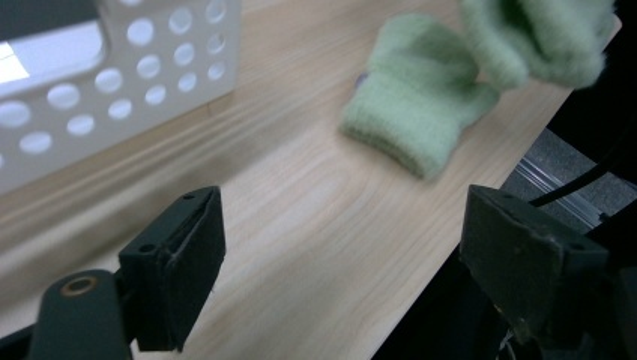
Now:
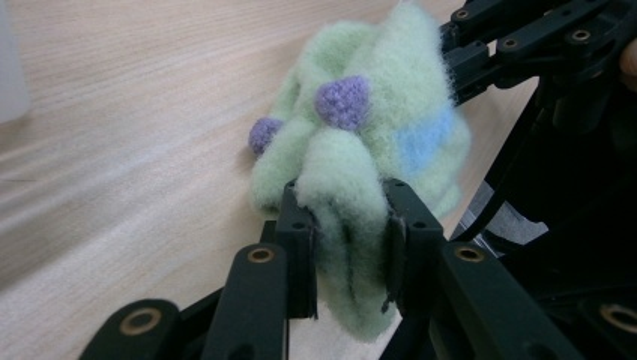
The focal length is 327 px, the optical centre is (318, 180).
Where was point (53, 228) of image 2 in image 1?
[258, 141]
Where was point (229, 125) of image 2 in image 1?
[339, 84]
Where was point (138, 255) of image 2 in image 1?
[302, 155]
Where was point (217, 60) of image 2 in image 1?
[324, 48]
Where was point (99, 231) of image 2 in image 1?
[280, 142]
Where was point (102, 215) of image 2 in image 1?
[279, 134]
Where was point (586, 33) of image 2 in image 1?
out of view
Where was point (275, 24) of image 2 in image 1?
[357, 20]
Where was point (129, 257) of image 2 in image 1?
[298, 155]
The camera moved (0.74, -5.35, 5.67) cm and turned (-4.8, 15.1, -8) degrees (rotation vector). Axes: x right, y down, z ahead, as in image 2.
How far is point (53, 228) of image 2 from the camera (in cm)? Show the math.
Same point in image 1: (258, 141)
Lens distortion: small
Corrected for the turn = (258, 141) rotated by (4.8, -15.1, 8) degrees = (170, 93)
Disparity in y = 93 - 228 = -135 px
Pixels from centre = 93 - 180 = -87 px
Depth = (focal length · move down - pixels from centre · move ahead) / disparity = (327 · (-5.35) - (-87) · 5.67) / (-135) = (-1749.45 - (-493.29)) / (-135) = -1256.16 / (-135) = 9.3 cm
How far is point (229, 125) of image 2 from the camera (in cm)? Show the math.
Same point in image 1: (339, 84)
Lens distortion: small
Corrected for the turn = (339, 84) rotated by (4.8, -15.1, 8) degrees = (267, 50)
Disparity in y = 50 - 125 = -75 px
Pixels from centre = 50 - 180 = -130 px
Depth = (focal length · move down - pixels from centre · move ahead) / disparity = (327 · (-5.35) - (-130) · 5.67) / (-75) = (-1749.45 - (-737.1)) / (-75) = -1012.35 / (-75) = 13.5 cm
